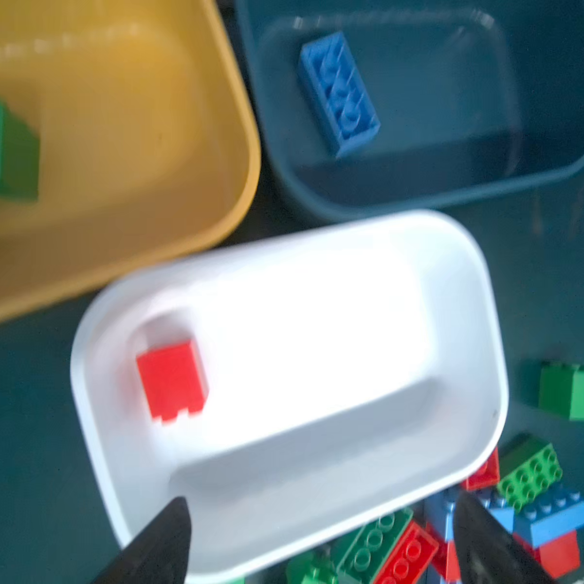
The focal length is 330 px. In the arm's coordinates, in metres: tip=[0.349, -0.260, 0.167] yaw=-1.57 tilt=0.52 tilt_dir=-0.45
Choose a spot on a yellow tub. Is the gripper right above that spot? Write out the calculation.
Yellow tub: at (162, 151)
Going straight down, the gripper lands at: (266, 394)
Gap right in the image: about -0.069 m
Gap up in the image: about 0.157 m
Image right, in the arm's axes = (cos(yaw), sin(yaw)) = (cos(-1.57), sin(-1.57)) = (0.001, -1.000)
Image up, in the arm's axes = (-sin(yaw), cos(yaw)) = (1.000, 0.001)
Move = gap right * image right + gap up * image up = -0.069 * (0.001, -1.000) + 0.157 * (1.000, 0.001) = (0.157, 0.069) m
Goal = tip + move = (0.349, -0.260) + (0.157, 0.069) = (0.506, -0.191) m
Distance to move = sqrt(0.157^2 + 0.069^2) = 0.171 m
Lined up (within 0.02 m)? 0.171 >= 0.02, so no
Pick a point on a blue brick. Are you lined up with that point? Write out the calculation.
Blue brick: at (337, 93)
Going straight down, the gripper lands at: (266, 394)
Gap right in the image: about 0.047 m
Gap up in the image: about 0.198 m
Image right, in the arm's axes = (cos(yaw), sin(yaw)) = (cos(-1.57), sin(-1.57)) = (0.001, -1.000)
Image up, in the arm's axes = (-sin(yaw), cos(yaw)) = (1.000, 0.001)
Move = gap right * image right + gap up * image up = 0.047 * (0.001, -1.000) + 0.198 * (1.000, 0.001) = (0.198, -0.047) m
Goal = tip + move = (0.349, -0.260) + (0.198, -0.047) = (0.547, -0.307) m
Distance to move = sqrt(0.198^2 + (-0.047)^2) = 0.204 m
Lined up (within 0.02 m)? 0.204 >= 0.02, so no
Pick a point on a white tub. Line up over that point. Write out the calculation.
White tub: at (456, 283)
Going straight down, the gripper lands at: (266, 394)
Gap right in the image: about 0.121 m
Gap up in the image: about 0.073 m
Image right, in the arm's axes = (cos(yaw), sin(yaw)) = (cos(-1.57), sin(-1.57)) = (0.001, -1.000)
Image up, in the arm's axes = (-sin(yaw), cos(yaw)) = (1.000, 0.001)
Move = gap right * image right + gap up * image up = 0.121 * (0.001, -1.000) + 0.073 * (1.000, 0.001) = (0.073, -0.121) m
Goal = tip + move = (0.349, -0.260) + (0.073, -0.121) = (0.422, -0.381) m
Distance to move = sqrt(0.073^2 + (-0.121)^2) = 0.141 m
Lined up to begin with (within 0.02 m)? 0.141 >= 0.02, so no
